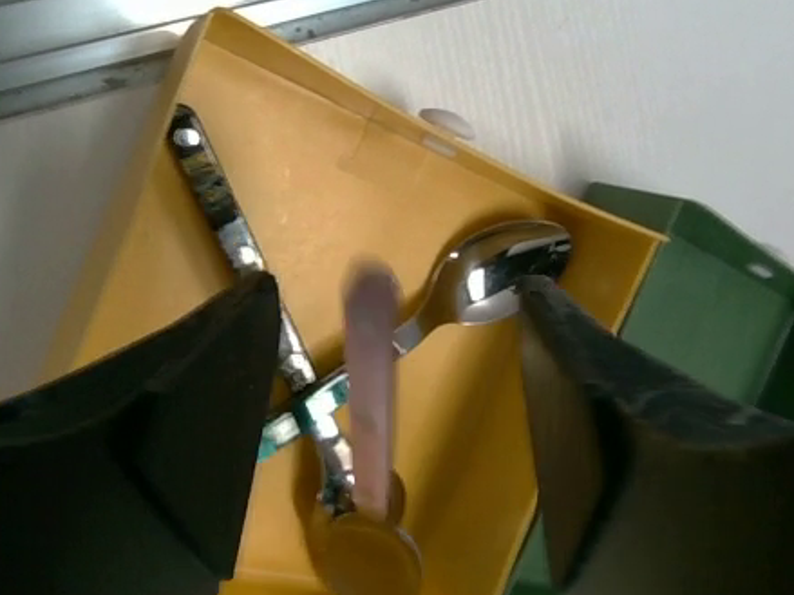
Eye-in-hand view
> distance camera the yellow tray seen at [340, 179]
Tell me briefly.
27.3 cm, roughly.
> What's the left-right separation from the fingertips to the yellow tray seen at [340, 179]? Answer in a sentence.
My estimate is 2.7 cm to the left.
